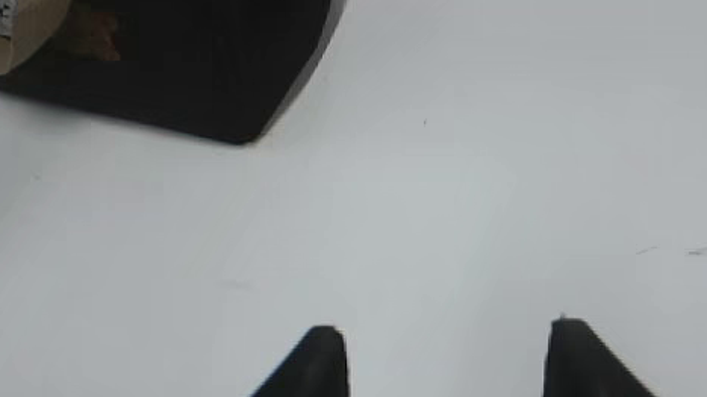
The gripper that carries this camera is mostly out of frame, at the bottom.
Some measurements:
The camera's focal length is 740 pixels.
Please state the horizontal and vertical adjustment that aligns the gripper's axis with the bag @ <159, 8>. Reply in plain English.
Needs 0.13 m to the left and 0.02 m up to point at the bag @ <159, 8>.
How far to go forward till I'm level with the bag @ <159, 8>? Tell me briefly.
Estimated 0.26 m.
